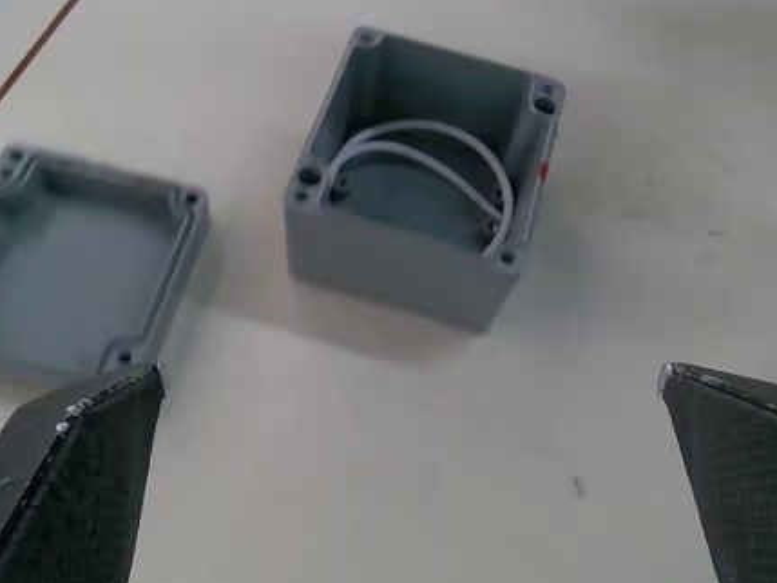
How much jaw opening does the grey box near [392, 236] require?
0.069 m
